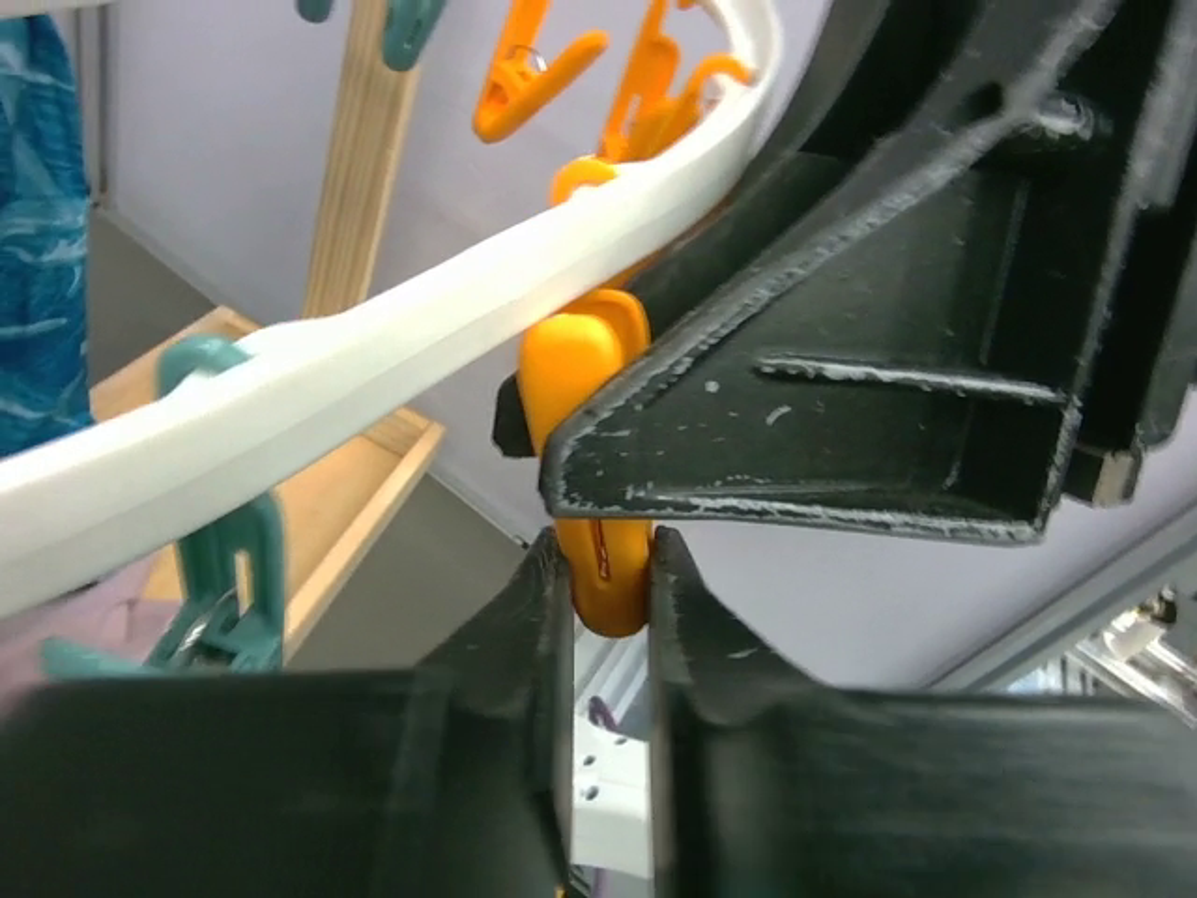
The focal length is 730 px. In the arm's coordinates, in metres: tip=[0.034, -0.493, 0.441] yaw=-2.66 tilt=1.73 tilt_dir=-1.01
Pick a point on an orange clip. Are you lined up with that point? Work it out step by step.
Orange clip: at (584, 375)
Spot straight below the gripper: (612, 544)
Offset right in the picture ≈ -0.025 m
Offset up in the picture ≈ -0.014 m, after correcting for the viewing angle (in raw pixels, the point is above the landing spot)
Picture right, in the arm's axes = (cos(yaw), sin(yaw)) = (cos(-2.66), sin(-2.66)) = (-0.886, -0.463)
Picture up, in the arm's axes = (-sin(yaw), cos(yaw)) = (0.463, -0.886)
Move = offset right × picture right + offset up × picture up = -0.025 × (-0.886, -0.463) + (-0.014) × (0.463, -0.886) = (0.016, 0.024) m
Target = tip + move = (0.034, -0.493) + (0.016, 0.024) = (0.050, -0.469) m
Distance to move = √(0.016² + 0.024²) = 0.029 m
Lined up (within 0.02 m)? 0.029 ≥ 0.02, so no
